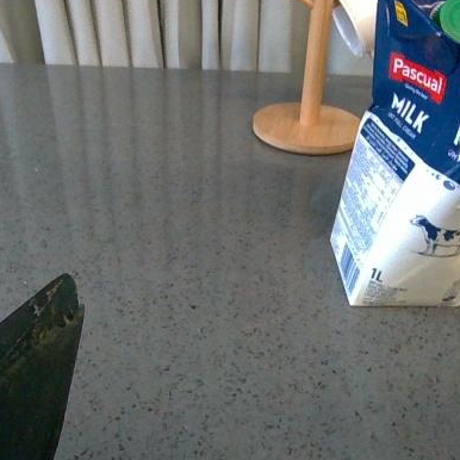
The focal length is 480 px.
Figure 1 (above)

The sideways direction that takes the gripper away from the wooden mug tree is left.
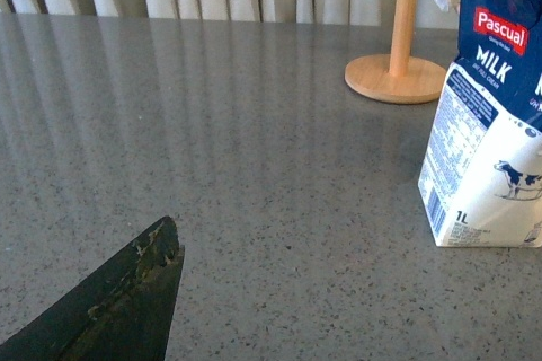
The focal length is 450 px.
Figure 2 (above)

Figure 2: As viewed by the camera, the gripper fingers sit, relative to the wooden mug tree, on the left.
